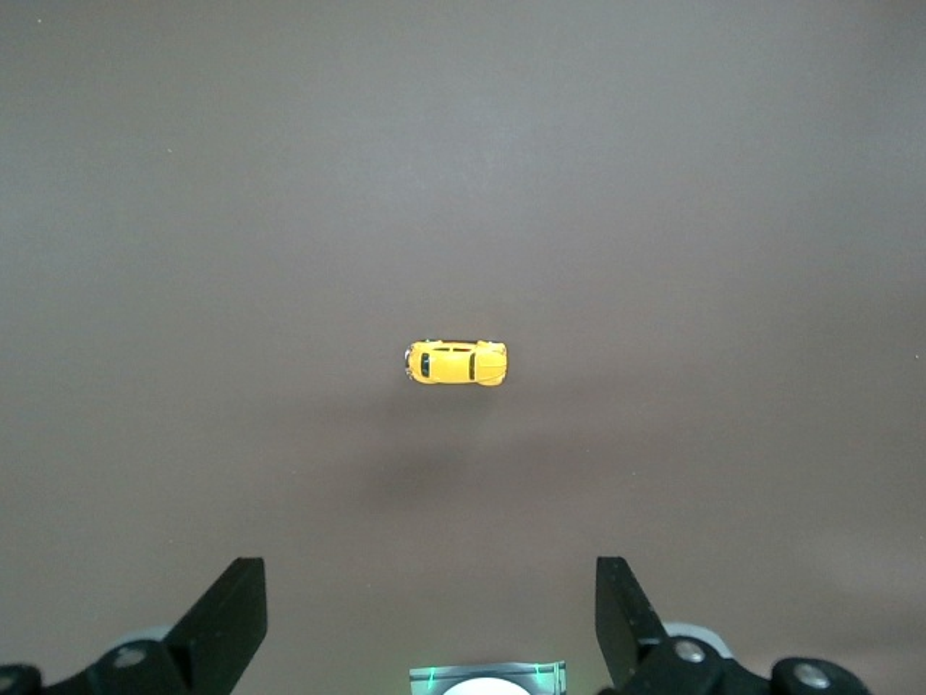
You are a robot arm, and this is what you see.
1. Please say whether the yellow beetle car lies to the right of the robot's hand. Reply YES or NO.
NO
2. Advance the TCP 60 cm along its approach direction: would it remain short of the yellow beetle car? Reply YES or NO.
NO
